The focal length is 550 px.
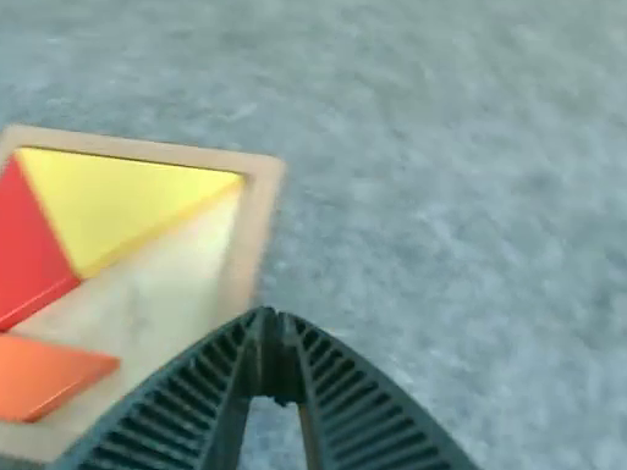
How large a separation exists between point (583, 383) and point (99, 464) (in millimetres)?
153

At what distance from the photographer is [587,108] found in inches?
9.01

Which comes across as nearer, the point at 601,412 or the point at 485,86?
the point at 601,412

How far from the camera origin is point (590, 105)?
0.753 feet

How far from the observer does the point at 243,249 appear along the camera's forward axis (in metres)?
0.20

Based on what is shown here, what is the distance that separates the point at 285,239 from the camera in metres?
0.21

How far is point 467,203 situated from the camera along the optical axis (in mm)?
212

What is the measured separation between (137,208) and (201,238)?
0.087 feet

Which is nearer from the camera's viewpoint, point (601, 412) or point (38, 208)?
point (601, 412)

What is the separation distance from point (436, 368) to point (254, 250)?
0.244 ft

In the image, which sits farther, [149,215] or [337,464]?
[149,215]

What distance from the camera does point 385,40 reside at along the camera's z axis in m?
0.25

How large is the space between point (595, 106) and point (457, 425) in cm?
14.4

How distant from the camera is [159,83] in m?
0.25

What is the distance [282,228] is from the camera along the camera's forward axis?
0.696 ft

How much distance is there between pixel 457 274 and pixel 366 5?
0.475 ft

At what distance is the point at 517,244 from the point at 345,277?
0.06 m

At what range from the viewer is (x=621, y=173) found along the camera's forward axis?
21.4 centimetres

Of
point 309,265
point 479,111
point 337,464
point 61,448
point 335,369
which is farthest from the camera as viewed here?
point 479,111

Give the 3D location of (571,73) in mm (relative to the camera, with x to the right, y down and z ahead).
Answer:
(111, -70, 238)

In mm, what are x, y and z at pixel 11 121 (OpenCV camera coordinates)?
(-135, -51, 245)

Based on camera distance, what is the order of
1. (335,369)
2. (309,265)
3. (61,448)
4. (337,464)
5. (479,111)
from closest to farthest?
(337,464) → (335,369) → (61,448) → (309,265) → (479,111)

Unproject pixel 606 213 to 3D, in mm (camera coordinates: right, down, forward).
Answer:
(109, -8, 206)
